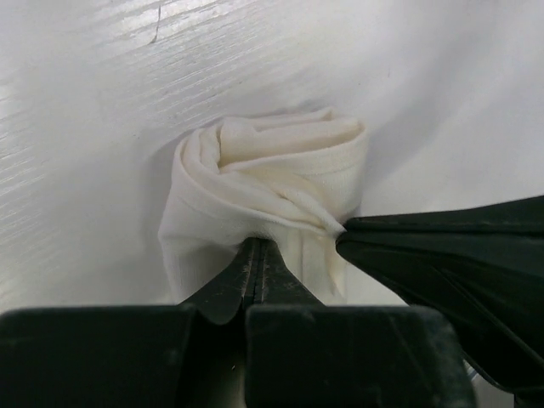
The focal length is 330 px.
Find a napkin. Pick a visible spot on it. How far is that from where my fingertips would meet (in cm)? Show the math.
Where the fingertips would meet: at (261, 245), depth ≈ 14.9 cm
Napkin: at (272, 183), depth ≈ 12.9 cm
Forward = object depth − fingertip depth = 12.9 − 14.9 = -2.0 cm
Right of the fingertips ≈ 0.5 cm
Down from the fingertips ≈ -2.6 cm
Total distance = √(forward² + right² + down²) = √((-2.0)² + 0.5² + (-2.6)²) = 3.3 cm
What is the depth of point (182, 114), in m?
0.125
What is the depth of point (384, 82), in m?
0.173
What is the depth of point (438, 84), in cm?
19.5
